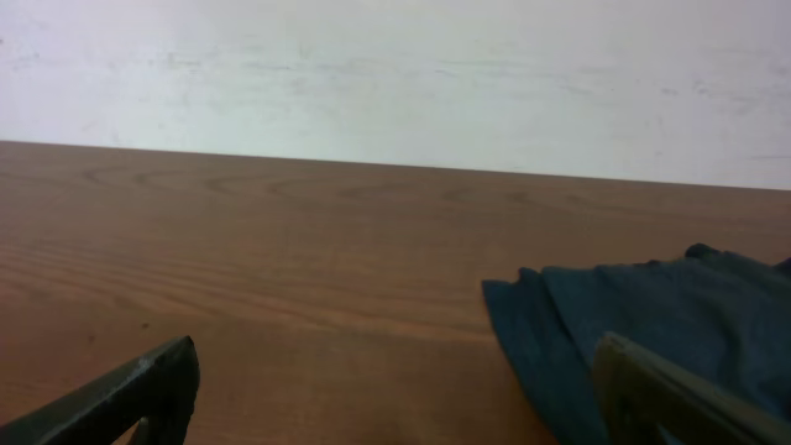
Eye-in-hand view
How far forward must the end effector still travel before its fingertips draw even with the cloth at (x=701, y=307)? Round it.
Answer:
~20 centimeters
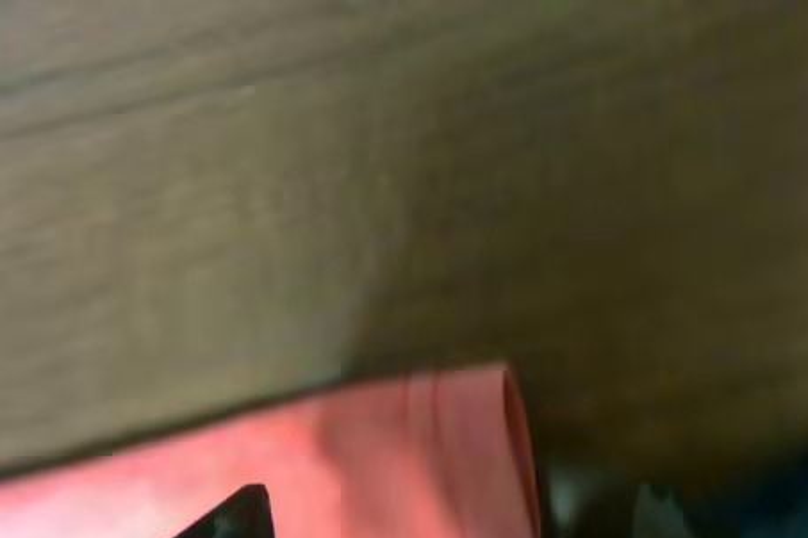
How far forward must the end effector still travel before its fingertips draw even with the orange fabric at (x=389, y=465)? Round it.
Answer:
~2 centimeters
